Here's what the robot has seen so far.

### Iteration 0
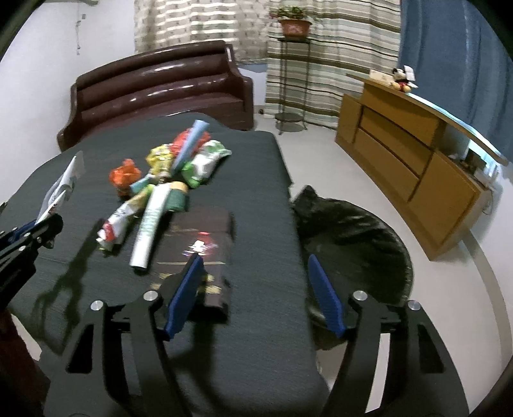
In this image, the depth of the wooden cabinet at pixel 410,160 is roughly 82.4 centimetres.
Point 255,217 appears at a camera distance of 19.3 centimetres.
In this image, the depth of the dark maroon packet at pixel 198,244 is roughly 13.6 centimetres.

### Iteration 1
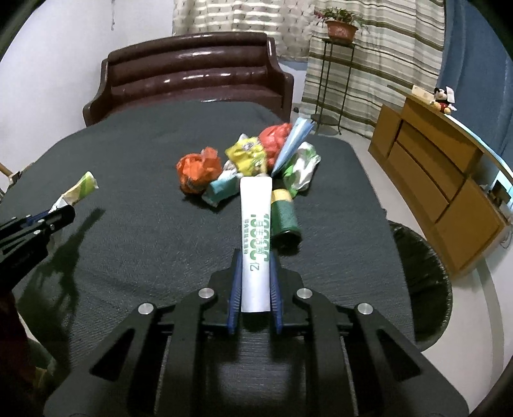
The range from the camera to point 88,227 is 14.9 centimetres.

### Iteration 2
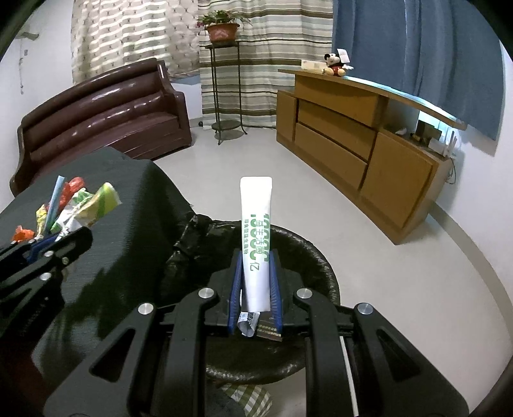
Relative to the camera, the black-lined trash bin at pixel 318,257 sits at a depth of 26.9 centimetres.
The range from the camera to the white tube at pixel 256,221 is 11.7 centimetres.
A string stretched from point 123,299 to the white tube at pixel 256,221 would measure 13.5 centimetres.

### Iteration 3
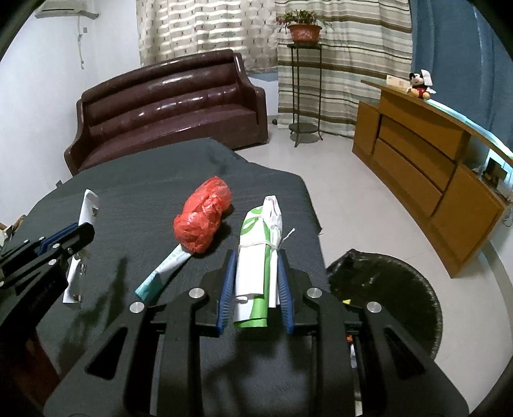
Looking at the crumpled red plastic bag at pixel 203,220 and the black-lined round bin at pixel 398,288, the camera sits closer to the crumpled red plastic bag.
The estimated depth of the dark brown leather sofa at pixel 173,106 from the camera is 158.7 centimetres.
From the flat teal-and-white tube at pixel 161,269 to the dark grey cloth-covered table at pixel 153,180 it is 23.3 centimetres.
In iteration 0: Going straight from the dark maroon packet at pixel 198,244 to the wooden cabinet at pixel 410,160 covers 115.9 centimetres.
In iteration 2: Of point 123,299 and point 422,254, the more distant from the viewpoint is point 422,254.
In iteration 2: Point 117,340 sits 4.3 centimetres from the camera.
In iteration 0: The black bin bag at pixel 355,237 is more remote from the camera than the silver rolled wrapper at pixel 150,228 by 19.4 centimetres.
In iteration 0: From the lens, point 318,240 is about 36.9 centimetres away.
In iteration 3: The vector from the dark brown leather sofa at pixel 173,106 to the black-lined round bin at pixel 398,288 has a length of 202.4 centimetres.
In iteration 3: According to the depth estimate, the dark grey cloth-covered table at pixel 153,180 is 33.9 centimetres from the camera.
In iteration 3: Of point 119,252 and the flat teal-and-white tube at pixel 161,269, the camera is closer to the flat teal-and-white tube at pixel 161,269.
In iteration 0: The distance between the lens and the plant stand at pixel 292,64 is 156.4 centimetres.
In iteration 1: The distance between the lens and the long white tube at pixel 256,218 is 11.8 centimetres.
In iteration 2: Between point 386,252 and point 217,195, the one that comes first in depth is point 386,252.
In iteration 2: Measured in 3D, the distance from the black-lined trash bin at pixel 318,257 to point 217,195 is 97.0 centimetres.
